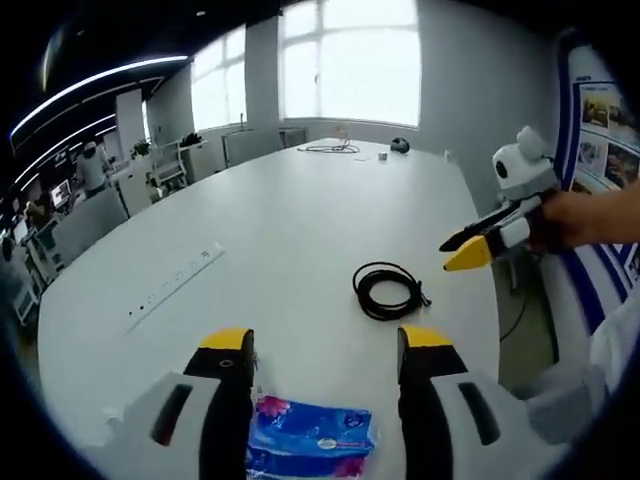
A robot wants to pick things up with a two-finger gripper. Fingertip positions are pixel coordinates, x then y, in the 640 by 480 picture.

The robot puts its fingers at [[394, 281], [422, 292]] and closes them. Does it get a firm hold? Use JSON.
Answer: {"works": false, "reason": "finger_hits_object"}

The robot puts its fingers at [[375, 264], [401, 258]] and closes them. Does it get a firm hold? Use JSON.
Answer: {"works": false, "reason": "misses"}

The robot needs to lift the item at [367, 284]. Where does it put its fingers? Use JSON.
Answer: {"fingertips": [[347, 282], [377, 291]]}

